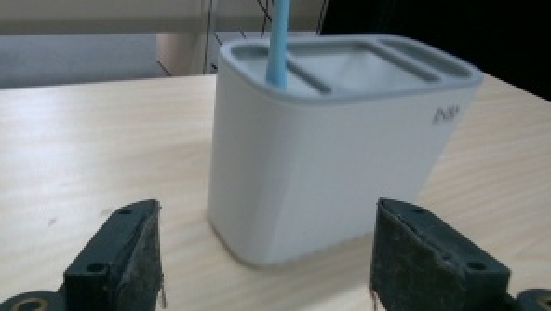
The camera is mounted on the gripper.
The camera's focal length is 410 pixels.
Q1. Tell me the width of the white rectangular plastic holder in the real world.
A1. 5 inches

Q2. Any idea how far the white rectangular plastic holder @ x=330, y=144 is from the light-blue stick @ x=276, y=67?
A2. 2 inches

